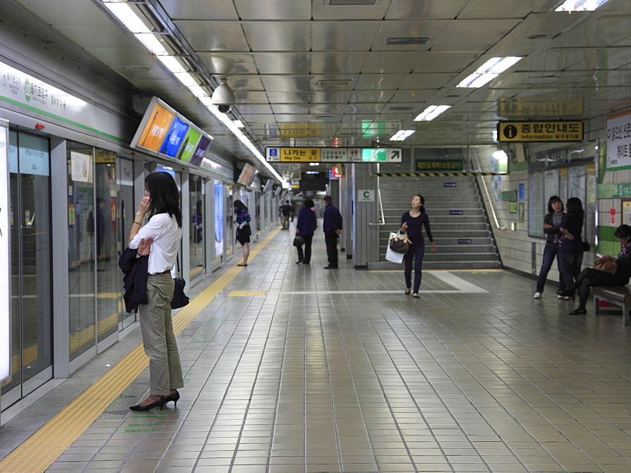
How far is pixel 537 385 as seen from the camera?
16.7 ft

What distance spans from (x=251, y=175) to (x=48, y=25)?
1793cm

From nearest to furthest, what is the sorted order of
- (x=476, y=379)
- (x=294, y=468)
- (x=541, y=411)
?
(x=294, y=468), (x=541, y=411), (x=476, y=379)

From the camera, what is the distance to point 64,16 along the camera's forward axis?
439 cm

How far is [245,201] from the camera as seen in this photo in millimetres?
23362

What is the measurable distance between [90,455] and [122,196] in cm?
431

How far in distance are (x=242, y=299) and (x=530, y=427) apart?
20.9 feet

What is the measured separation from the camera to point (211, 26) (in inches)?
199

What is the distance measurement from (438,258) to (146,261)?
11266 mm

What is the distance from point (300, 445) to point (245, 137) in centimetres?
954

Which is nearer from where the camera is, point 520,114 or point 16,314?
point 16,314

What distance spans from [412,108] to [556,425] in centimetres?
591

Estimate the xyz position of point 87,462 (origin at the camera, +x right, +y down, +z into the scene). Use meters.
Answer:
(-1.25, 1.24, 3.62)

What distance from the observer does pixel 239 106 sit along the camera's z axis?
914 centimetres

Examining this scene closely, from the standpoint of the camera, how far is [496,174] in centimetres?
1307

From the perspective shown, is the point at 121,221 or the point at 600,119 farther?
the point at 600,119

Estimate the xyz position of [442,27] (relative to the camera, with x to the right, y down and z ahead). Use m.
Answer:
(0.99, -1.64, 5.09)

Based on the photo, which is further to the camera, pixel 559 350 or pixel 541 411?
pixel 559 350

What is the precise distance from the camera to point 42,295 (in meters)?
5.32

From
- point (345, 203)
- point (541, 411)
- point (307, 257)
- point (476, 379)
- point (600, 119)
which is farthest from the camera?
point (345, 203)

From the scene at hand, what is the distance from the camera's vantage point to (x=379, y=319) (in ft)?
26.7

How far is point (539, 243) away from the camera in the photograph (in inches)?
477

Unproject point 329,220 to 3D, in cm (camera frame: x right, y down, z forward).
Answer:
(32, -36, 1464)
